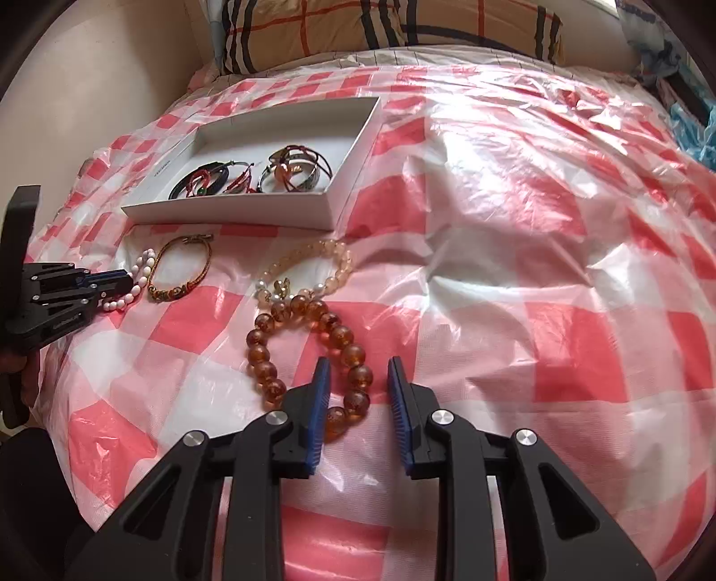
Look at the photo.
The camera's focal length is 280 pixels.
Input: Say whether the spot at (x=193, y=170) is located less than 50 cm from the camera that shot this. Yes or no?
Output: yes
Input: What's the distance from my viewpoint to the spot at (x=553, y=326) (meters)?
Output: 0.108 m
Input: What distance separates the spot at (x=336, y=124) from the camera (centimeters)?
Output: 27.5 cm
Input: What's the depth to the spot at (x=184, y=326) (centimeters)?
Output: 14.9 cm
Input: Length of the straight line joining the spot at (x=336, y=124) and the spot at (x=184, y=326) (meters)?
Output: 0.269 m
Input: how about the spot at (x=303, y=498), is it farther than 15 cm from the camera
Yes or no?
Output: no
